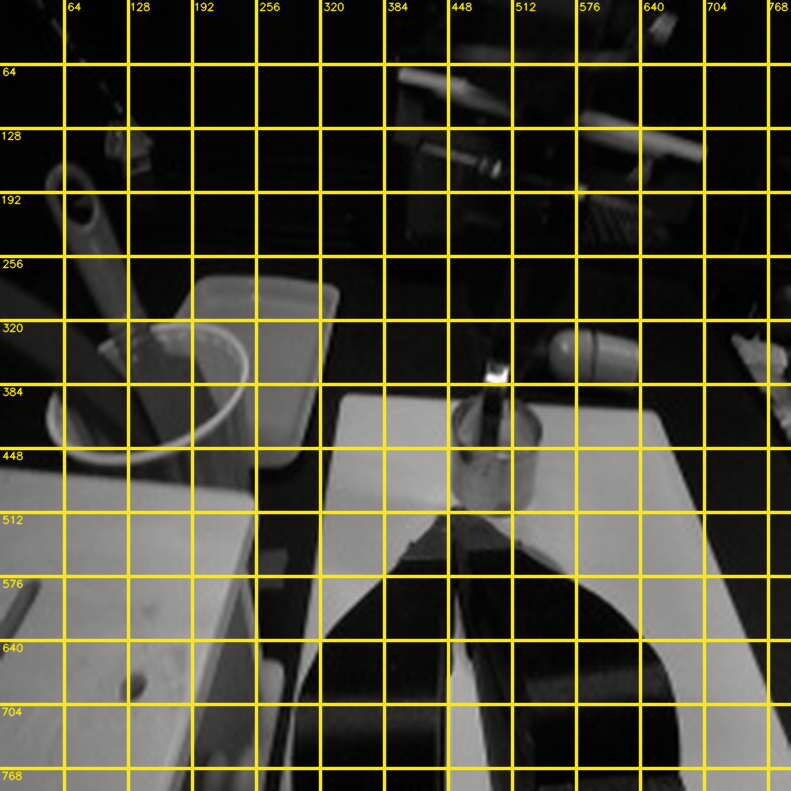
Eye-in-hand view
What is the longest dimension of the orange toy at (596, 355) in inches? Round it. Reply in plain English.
From one end to the other, the orange toy at (596, 355) is roughly 3 inches.

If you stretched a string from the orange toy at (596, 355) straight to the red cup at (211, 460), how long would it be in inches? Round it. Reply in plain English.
A straight line from the orange toy at (596, 355) to the red cup at (211, 460) would be 12 inches long.

